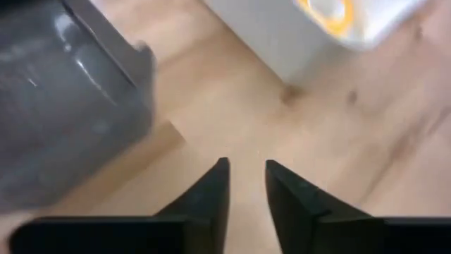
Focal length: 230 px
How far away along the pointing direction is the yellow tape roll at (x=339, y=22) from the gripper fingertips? 0.173 m
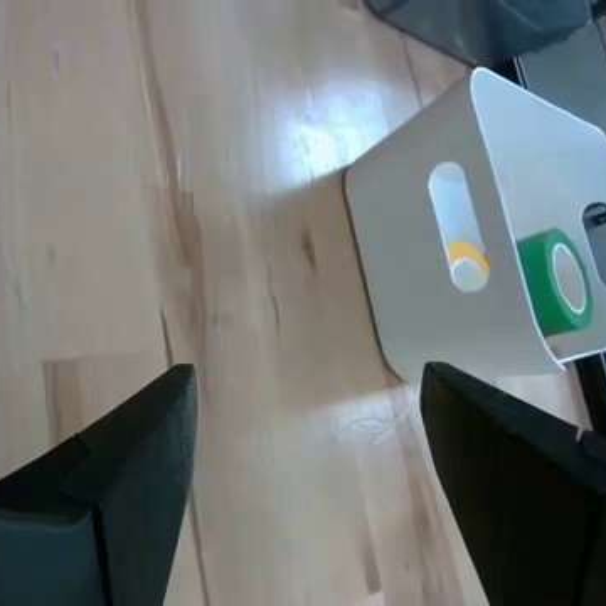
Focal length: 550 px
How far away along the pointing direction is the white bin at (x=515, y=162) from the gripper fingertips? 0.276 m
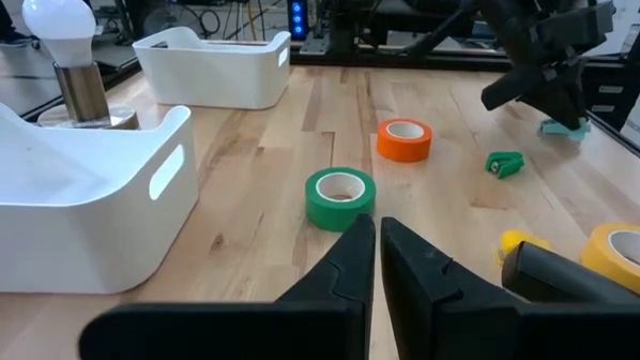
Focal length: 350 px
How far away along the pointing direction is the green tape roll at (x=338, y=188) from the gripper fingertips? 0.199 m
